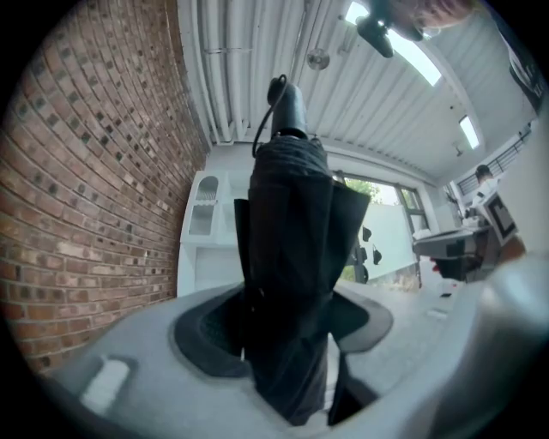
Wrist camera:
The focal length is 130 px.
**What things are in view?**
In view are a folded black umbrella, a brick wall, a white cabinet, a window, ceiling lights and a person in the background.

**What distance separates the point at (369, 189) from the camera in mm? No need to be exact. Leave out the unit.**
2112

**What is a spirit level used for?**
A spirit level is used to check whether a surface is perfectly horizontal or vertical.

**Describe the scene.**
A folded dark object with a handle and a wrist loop stands upright in front of the camera in a bright room. A brick wall runs along the left, with a white cabinet and a window behind. The ceiling is white and ribbed, with bright strip lights.

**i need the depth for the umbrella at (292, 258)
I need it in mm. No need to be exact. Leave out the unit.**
68

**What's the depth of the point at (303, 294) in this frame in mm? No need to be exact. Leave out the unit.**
69

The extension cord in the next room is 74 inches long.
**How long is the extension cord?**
The extension cord is 74 inches long.

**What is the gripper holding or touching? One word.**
Umbrella

